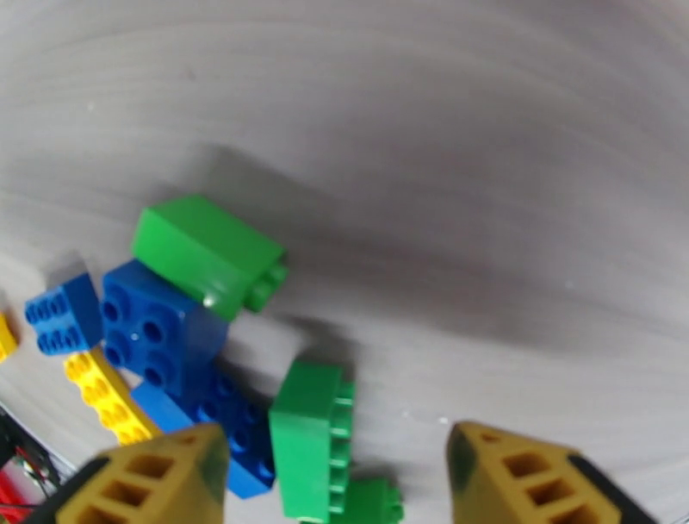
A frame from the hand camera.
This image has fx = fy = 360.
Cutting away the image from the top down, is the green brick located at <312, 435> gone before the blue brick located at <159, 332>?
No
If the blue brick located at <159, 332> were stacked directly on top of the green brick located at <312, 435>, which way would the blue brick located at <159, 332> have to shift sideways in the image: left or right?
Right
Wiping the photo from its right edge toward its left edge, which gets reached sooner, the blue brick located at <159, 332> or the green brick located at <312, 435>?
The green brick
